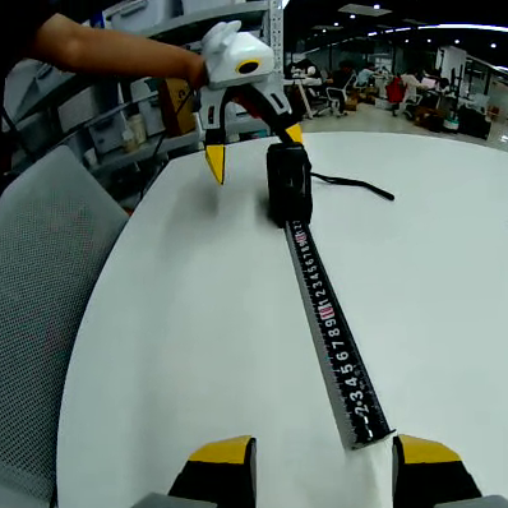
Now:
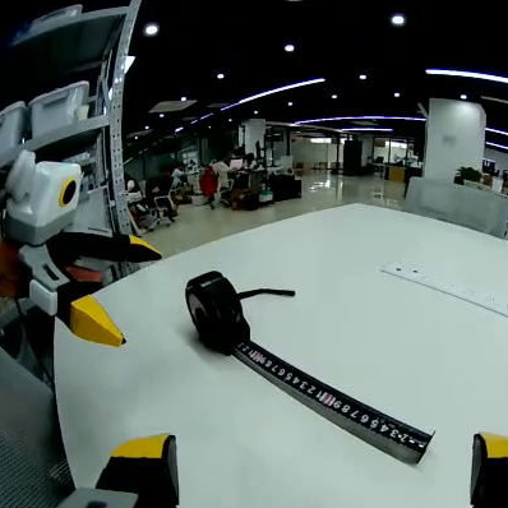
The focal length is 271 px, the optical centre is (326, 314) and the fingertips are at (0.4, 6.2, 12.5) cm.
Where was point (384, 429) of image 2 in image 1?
[351, 383]
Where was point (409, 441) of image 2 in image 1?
[363, 417]
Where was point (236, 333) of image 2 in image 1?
[296, 209]
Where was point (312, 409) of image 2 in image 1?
[306, 313]
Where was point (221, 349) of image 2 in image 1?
[277, 219]
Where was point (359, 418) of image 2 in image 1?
[337, 351]
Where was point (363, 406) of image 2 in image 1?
[351, 341]
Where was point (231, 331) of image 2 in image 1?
[293, 205]
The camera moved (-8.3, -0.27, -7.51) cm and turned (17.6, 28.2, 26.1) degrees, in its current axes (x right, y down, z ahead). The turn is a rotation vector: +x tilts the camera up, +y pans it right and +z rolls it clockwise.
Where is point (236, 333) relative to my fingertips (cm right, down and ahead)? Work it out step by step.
Match in image 1: (296, 209)
Lens distortion: small
With the camera's turn undone = (296, 209) rotated by (-17.6, -28.2, -26.1) degrees = (116, 344)
Parallax in x = 116 - 236 = -120 px
Pixels from centre = 116 - 326 = -210 px
Depth = (focal length * move right - pixels from centre * move ahead) / parallax = (271 * (-8.3) - (-210) * (-7.51)) / (-120) = (-2249.3 - 1577.1) / (-120) = -3826.4 / (-120) = 31.9 cm
Right of the camera ≈ -10.9 cm
Down from the camera ≈ 2.4 cm
Offset = (right, down, depth) - fingertips = (-10.9, 2.4, 31.9) - (0.4, 6.2, 12.5) = (-11.3, -3.8, 19.4) cm
Between the fingers? no
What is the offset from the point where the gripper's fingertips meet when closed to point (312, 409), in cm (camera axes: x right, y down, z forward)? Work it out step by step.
Match in image 1: (306, 313)
Lens distortion: small
With the camera's turn undone = (306, 313) rotated by (-17.6, -28.2, -26.1) degrees = (177, 452)
Parallax in x = 177 - 312 = -135 px
Pixels from centre = 177 - 326 = -149 px
Depth = (focal length * move right - pixels from centre * move ahead) / parallax = (271 * (-8.3) - (-149) * (-7.51)) / (-135) = (-2249.3 - 1118.99) / (-135) = -3368.29 / (-135) = 25.0 cm
Right of the camera ≈ -1.3 cm
Down from the camera ≈ 9.2 cm
Offset = (right, down, depth) - fingertips = (-1.3, 9.2, 25.0) - (0.4, 6.2, 12.5) = (-1.7, 3.0, 12.5) cm
Between the fingers? no
